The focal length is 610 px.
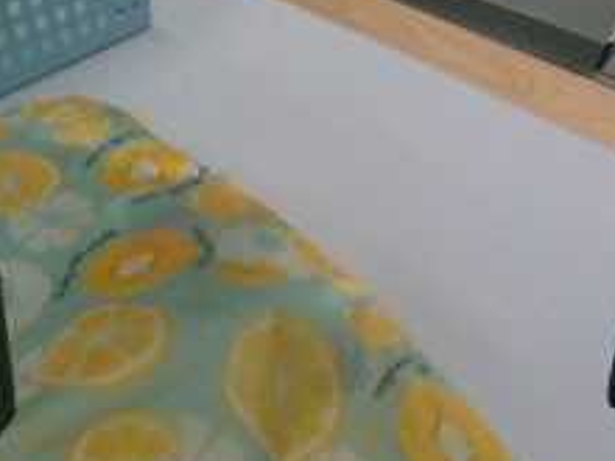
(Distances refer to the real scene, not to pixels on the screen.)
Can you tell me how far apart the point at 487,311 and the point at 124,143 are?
205mm

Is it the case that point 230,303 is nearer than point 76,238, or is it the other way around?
point 230,303

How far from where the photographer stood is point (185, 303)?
8.95 inches

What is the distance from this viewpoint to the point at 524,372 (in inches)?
10.46

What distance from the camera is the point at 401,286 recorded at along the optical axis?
294 millimetres

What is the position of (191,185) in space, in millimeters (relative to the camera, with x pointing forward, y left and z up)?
(297, 58, 22)

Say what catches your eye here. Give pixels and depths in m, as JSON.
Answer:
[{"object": "cloth", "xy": [152, 322], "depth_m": 0.221}]

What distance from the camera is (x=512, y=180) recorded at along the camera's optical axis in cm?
35.1

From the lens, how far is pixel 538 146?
37.1cm

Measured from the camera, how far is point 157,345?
214mm

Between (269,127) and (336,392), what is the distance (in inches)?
7.90

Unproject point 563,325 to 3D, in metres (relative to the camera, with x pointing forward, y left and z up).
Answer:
(0.285, -0.115, -0.043)

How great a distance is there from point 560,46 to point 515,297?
1580 mm

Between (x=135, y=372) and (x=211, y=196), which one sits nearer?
(x=135, y=372)

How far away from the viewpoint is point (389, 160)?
35.7cm

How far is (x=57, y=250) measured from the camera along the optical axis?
264mm

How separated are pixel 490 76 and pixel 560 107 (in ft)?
0.178

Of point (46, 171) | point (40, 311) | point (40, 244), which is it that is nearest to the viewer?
point (40, 311)
